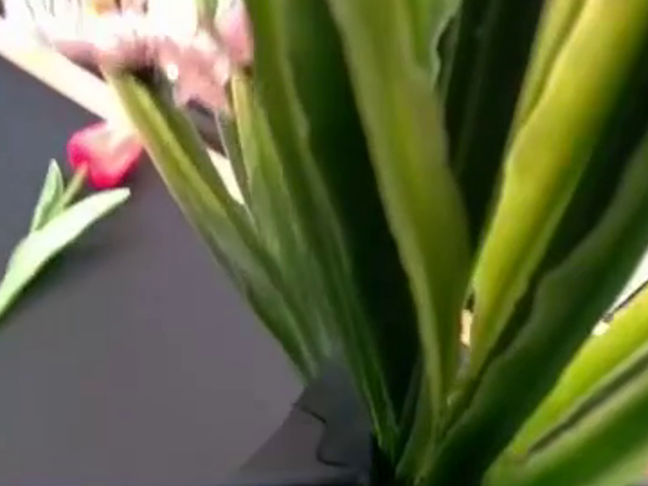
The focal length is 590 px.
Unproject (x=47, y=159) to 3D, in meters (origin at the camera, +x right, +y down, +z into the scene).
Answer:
(-0.168, -0.051, 0.365)

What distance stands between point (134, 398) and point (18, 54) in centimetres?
26.2

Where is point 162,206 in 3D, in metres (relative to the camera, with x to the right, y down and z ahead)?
(-0.095, -0.022, 0.354)

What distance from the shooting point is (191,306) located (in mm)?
321

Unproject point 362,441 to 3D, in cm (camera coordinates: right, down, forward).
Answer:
(0.4, 2.3, 6.5)

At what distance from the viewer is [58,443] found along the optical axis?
27.7 centimetres

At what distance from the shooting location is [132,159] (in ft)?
1.145

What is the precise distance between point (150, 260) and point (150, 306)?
0.029 meters

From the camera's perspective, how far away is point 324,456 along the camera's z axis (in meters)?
0.062

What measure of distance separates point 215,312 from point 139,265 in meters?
0.052

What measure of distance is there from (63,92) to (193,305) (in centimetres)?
18.1

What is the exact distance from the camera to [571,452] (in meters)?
0.061

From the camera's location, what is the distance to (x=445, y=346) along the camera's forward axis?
7.4 centimetres

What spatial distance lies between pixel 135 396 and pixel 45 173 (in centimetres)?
15.4

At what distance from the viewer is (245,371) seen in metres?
0.304

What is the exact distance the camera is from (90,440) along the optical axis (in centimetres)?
27.9

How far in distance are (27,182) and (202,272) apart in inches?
4.77

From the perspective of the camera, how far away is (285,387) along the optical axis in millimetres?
301
